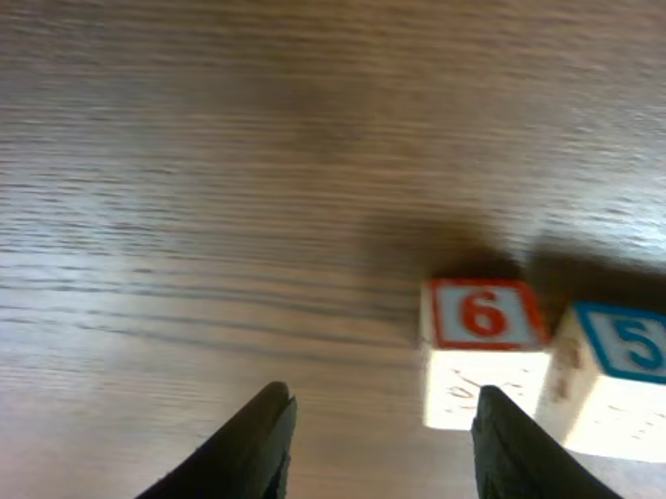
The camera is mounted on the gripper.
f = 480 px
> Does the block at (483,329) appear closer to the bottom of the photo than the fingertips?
no
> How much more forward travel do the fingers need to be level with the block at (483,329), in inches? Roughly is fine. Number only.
1
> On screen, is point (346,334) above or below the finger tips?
above
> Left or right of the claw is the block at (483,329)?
right
